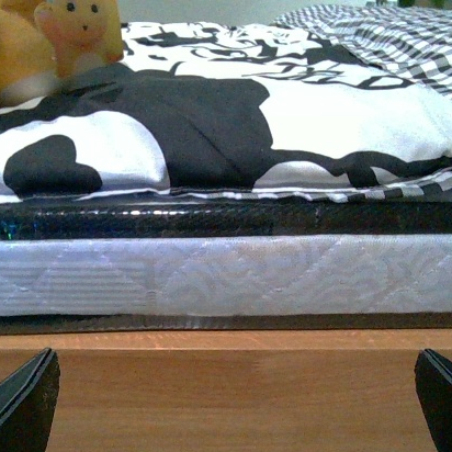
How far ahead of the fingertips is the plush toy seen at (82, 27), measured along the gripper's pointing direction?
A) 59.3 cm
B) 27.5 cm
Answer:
B
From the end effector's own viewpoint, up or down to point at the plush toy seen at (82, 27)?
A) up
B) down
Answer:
A
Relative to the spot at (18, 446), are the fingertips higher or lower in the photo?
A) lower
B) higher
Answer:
B
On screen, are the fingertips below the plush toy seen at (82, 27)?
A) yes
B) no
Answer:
A
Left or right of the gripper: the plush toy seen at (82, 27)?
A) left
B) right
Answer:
A
